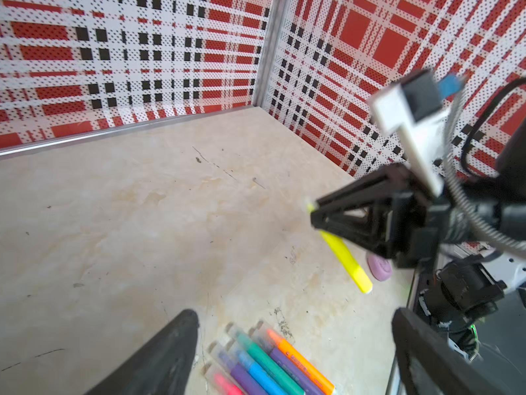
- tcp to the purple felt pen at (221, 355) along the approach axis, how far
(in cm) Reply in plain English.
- Looking down the gripper's axis, the fingertips are behind the purple felt pen at (221, 355) by 11.0 centimeters.
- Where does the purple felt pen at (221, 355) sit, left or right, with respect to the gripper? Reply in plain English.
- With the gripper as reference, the purple felt pen at (221, 355) sits to the left.
